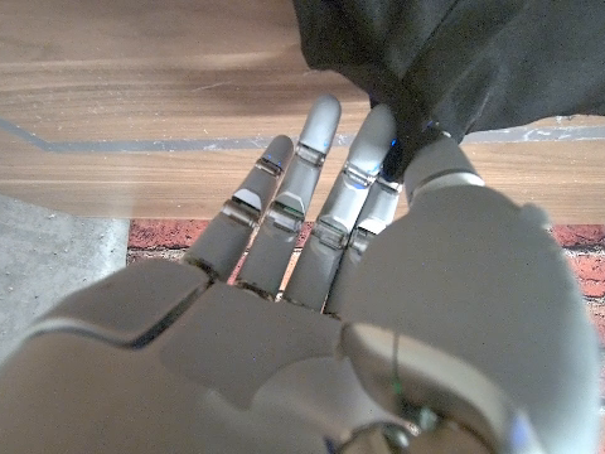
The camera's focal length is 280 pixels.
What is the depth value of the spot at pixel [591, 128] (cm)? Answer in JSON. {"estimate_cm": 19.1}
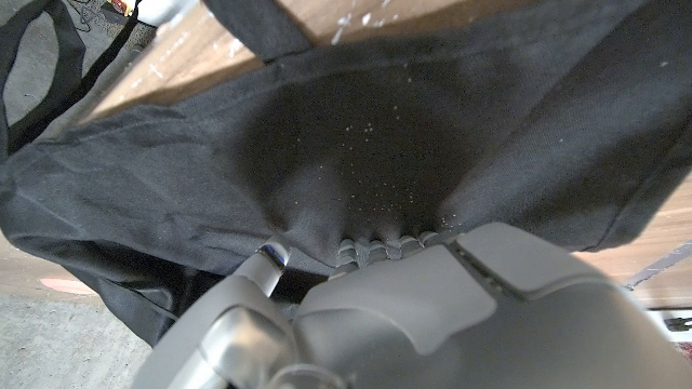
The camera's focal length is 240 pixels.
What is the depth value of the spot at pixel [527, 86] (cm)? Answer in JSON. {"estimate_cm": 7.3}
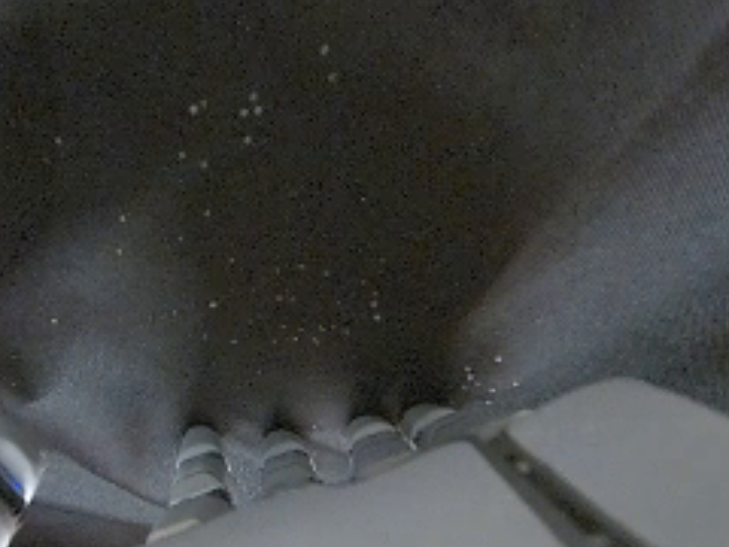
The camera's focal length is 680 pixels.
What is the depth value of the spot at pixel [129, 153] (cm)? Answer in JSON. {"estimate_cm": 9.2}
